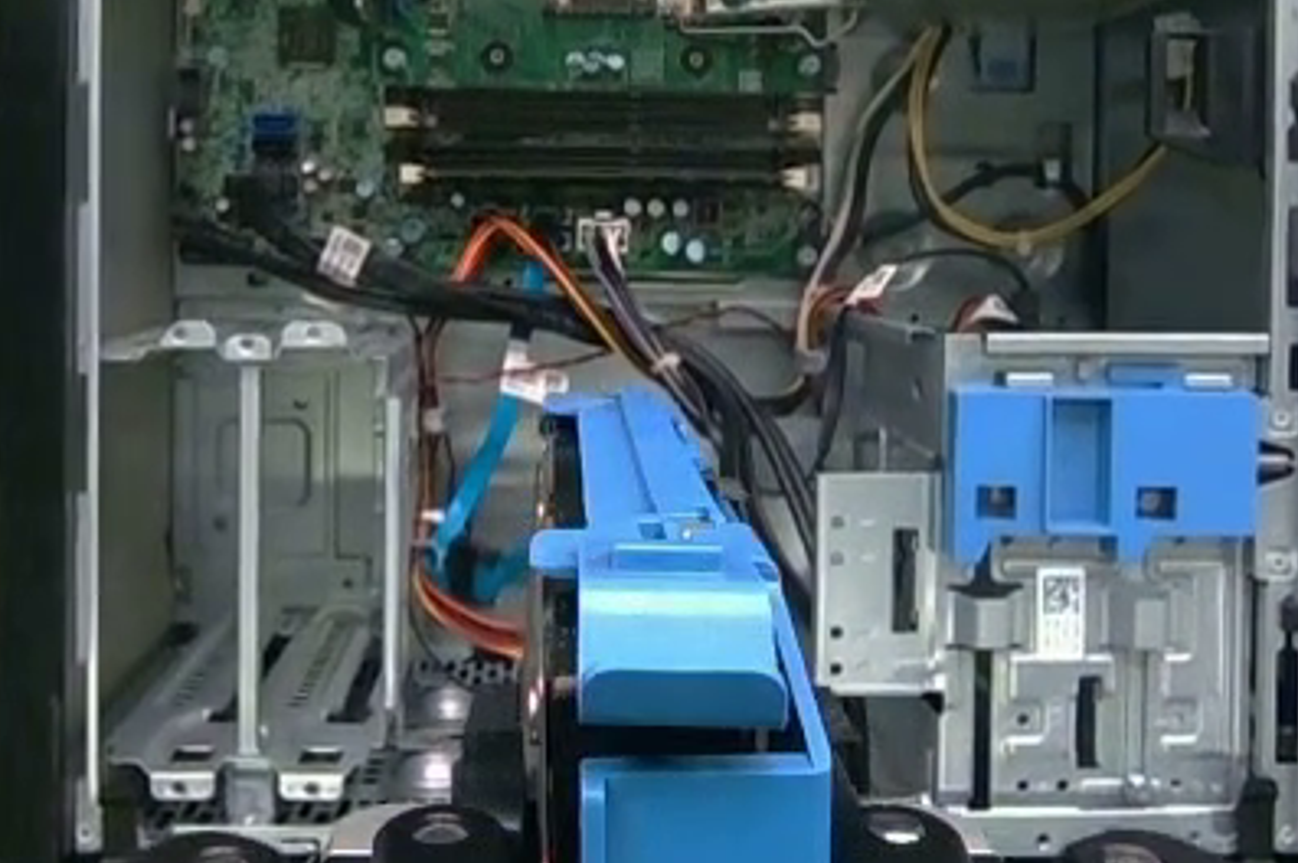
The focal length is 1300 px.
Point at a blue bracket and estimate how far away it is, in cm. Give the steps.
Position in the image: (1145, 459)
Endpoints: (948, 468), (1255, 462)
Span in the image = sqrt((1255 - 948)**2 + (468 - 462)**2) = 307 px
True span ~ 8.2 cm
Distance from the camera = focal length * true span / span in the image = 1300 * 8.2 / 307 = 34.7 cm
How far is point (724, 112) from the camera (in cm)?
48.5
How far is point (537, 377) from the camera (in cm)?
44.4
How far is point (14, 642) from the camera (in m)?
0.332
